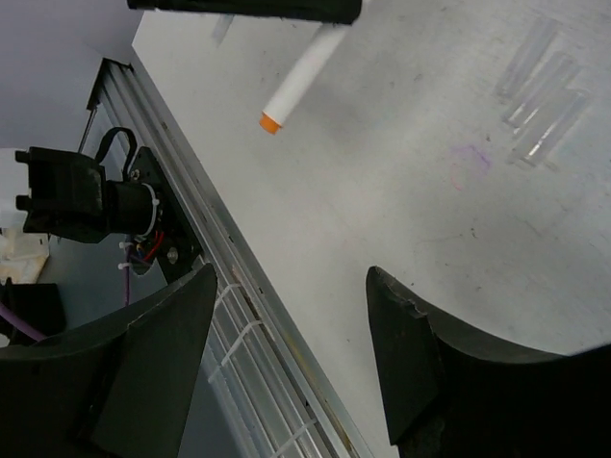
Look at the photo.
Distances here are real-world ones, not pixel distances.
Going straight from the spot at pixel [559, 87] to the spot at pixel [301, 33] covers 21.6 cm.
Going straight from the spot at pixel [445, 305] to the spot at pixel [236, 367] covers 22.2 cm.
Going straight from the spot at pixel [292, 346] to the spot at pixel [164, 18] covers 46.5 cm.
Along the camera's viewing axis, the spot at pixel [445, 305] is 23.4 cm out.
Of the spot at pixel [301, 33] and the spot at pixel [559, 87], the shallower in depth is the spot at pixel [559, 87].
